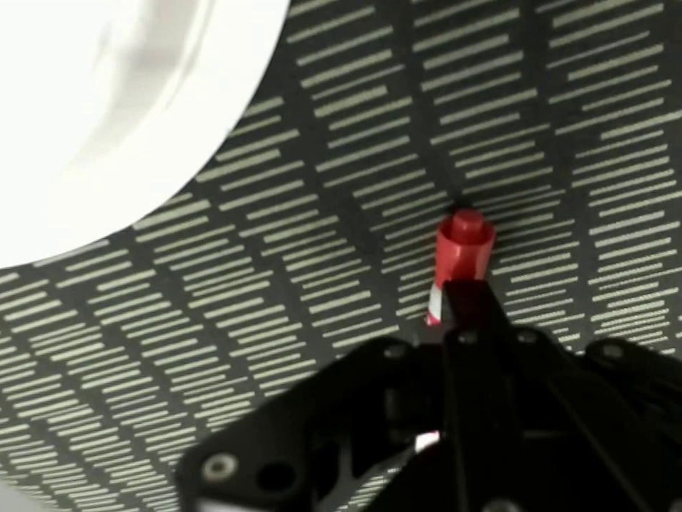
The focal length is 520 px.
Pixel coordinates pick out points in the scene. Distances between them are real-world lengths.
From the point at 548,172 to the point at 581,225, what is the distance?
0.025m

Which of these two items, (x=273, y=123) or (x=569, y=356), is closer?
(x=569, y=356)

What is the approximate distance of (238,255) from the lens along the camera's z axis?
177mm

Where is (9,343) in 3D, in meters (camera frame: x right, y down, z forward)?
(-0.126, 0.033, 0.206)

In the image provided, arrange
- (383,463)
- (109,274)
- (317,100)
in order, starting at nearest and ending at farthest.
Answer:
(383,463), (317,100), (109,274)

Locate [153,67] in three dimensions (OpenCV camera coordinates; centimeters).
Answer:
(-4.7, -4.7, 13.3)

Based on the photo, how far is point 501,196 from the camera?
0.161 metres

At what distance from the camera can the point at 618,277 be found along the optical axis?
0.594ft

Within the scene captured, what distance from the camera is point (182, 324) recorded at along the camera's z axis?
0.651 feet

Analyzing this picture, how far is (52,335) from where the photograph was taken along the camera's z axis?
0.666ft

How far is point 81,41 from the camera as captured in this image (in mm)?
130

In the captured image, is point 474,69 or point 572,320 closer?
point 474,69

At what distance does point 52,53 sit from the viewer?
132mm

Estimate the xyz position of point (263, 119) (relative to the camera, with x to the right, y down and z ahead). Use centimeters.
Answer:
(-2.1, -3.8, 14.5)

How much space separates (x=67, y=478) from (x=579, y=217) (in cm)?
26.8

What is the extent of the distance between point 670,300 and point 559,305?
0.042 meters

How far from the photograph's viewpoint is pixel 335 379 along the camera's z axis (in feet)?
0.359

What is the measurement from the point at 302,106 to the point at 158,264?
0.252 feet

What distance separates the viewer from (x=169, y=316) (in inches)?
7.70

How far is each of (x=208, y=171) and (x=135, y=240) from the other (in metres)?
0.038

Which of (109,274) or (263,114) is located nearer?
(263,114)

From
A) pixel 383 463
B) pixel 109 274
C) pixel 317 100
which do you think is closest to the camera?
pixel 383 463

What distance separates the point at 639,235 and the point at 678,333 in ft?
0.192
